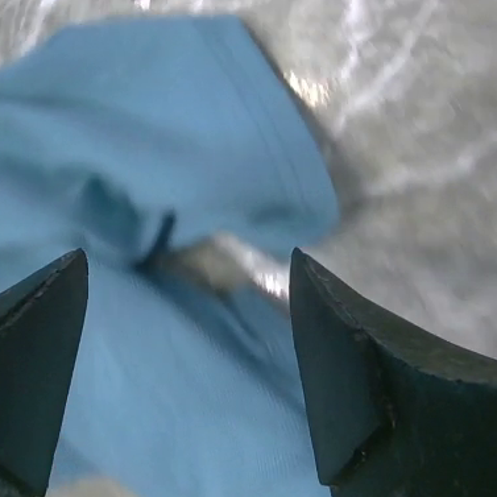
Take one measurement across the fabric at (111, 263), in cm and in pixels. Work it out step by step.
Real span ≈ 20.5 cm
Edge pixels: (111, 20), (111, 476)
Span in pixels = 476 − 20 = 456 px
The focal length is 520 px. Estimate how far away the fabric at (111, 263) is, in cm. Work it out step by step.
Depth = focal length × real span / span in pixels = 520 × 20.5 / 456 = 23.4 cm
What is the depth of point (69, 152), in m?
0.212
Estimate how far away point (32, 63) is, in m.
0.233
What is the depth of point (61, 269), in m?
0.127
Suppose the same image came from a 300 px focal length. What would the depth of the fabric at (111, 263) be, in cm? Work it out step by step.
Depth = focal length × real span / span in pixels = 300 × 20.5 / 456 = 13.5 cm
